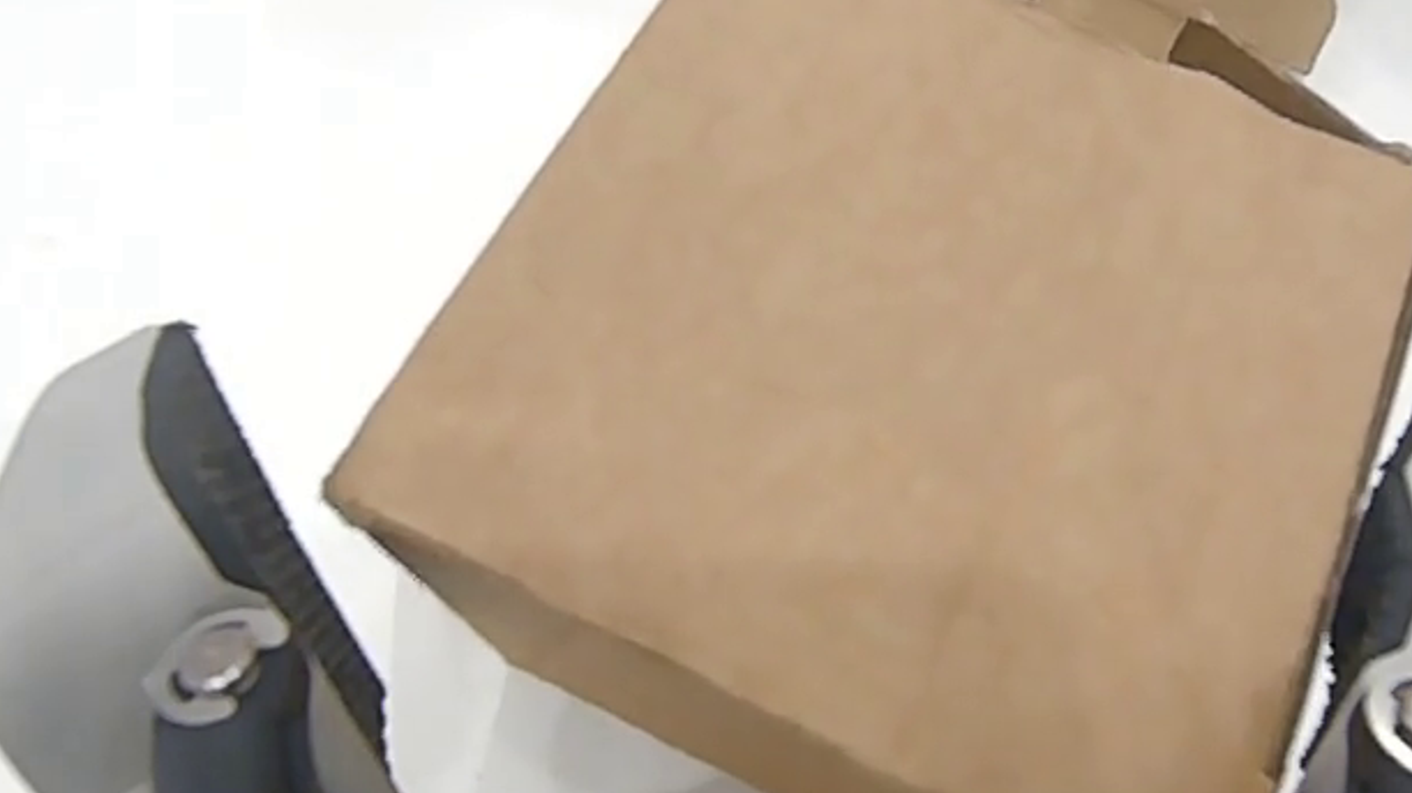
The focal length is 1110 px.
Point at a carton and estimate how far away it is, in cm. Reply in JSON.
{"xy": [912, 423], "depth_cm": 9.6}
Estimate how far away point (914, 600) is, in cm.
9.1
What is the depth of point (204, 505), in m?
0.087
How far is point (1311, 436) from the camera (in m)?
0.102
